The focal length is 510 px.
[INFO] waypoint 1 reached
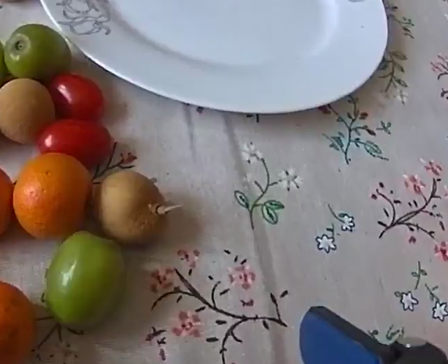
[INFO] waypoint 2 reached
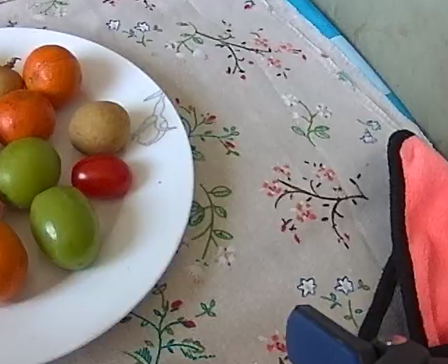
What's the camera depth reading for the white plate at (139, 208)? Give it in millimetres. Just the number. 228
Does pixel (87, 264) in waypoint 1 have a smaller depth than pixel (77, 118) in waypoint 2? Yes
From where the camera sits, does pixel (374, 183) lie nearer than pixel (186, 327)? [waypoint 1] No
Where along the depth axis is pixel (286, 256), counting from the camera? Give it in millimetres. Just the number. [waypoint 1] 218
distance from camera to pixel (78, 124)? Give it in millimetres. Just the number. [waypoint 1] 208
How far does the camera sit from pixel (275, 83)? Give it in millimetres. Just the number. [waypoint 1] 250
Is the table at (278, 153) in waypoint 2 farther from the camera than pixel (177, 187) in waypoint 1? Yes
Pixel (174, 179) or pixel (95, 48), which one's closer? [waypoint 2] pixel (174, 179)
